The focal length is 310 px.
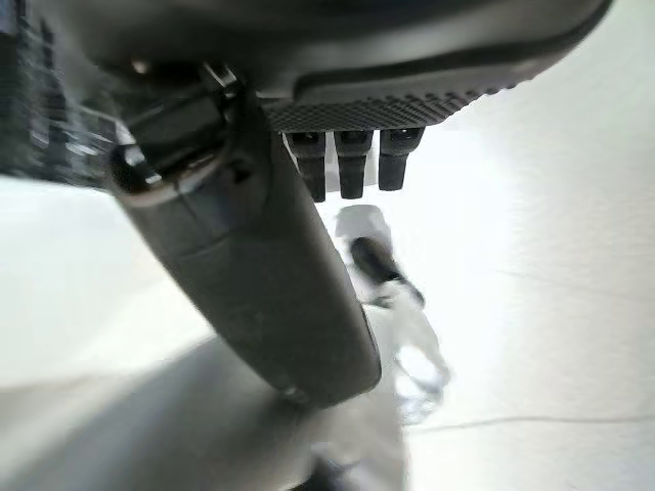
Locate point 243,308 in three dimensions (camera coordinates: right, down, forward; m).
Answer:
(-0.018, 0.011, 0.064)

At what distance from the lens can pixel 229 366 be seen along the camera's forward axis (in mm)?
102

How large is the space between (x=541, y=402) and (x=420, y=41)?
726mm

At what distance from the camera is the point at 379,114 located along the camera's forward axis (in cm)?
7.4

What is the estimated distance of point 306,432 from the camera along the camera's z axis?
0.344ft

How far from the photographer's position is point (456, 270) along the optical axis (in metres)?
0.605

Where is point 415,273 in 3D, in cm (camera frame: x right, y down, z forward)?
(17.4, 3.3, 61.6)

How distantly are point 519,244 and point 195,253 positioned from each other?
670mm

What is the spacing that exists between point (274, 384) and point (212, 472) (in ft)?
0.102

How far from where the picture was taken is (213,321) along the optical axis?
0.067m

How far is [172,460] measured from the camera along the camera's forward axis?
0.085 meters

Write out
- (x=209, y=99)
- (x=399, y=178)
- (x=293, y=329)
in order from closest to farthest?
(x=209, y=99), (x=293, y=329), (x=399, y=178)

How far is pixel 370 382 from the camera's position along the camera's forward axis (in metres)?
0.101

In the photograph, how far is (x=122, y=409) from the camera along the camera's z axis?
9.5 centimetres

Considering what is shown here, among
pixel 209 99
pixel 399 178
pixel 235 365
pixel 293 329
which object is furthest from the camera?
pixel 399 178

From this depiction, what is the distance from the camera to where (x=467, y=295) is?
0.599 m

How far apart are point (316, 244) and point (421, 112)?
0.134ft

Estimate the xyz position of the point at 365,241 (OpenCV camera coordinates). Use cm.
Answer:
(6.8, -2.7, 55.2)

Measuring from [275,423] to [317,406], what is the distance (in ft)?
0.047

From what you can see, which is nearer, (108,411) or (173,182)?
(173,182)

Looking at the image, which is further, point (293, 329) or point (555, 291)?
point (555, 291)

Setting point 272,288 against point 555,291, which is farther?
point 555,291
